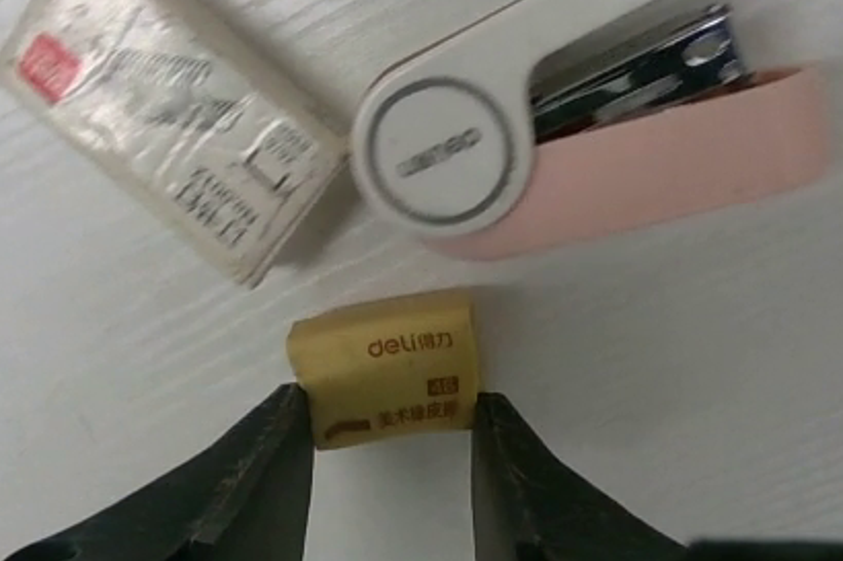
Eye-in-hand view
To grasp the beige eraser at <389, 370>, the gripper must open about 3 cm.
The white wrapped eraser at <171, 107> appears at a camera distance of 13 cm.
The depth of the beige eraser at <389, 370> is 14 cm.
